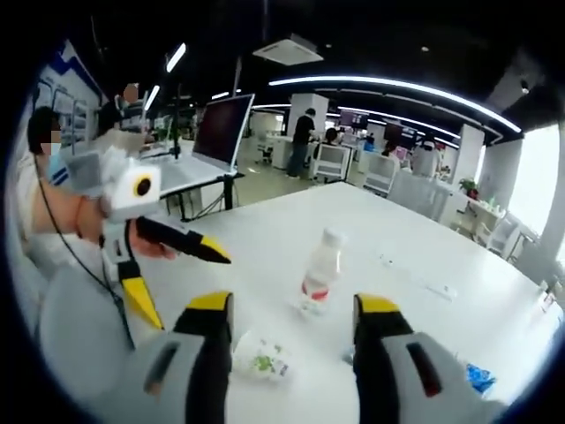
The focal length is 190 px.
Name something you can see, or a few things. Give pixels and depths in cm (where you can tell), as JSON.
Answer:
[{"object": "pale strip", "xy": [439, 288], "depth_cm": 35.6}, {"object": "clear bottle", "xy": [320, 272]}]

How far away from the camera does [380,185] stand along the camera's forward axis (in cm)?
240.5

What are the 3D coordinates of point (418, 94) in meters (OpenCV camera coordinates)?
(3.288, -3.076, 3.133)

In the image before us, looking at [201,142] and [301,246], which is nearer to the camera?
[301,246]

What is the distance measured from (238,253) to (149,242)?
0.814 ft

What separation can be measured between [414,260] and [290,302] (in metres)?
0.41

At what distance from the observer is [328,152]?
2760 mm

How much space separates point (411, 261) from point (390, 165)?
2.20m

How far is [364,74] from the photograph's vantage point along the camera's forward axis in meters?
3.03

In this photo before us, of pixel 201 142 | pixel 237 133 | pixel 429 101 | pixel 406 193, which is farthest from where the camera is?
pixel 429 101

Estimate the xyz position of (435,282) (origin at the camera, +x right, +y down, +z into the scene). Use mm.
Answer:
(410, 192, 378)

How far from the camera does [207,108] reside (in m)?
0.63

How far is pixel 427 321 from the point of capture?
10.51 inches

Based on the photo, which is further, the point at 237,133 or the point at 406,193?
the point at 406,193

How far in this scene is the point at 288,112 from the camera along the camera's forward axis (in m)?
5.54

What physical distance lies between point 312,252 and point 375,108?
6.09m

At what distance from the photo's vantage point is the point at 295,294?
13.38 inches

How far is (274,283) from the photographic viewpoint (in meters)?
0.36
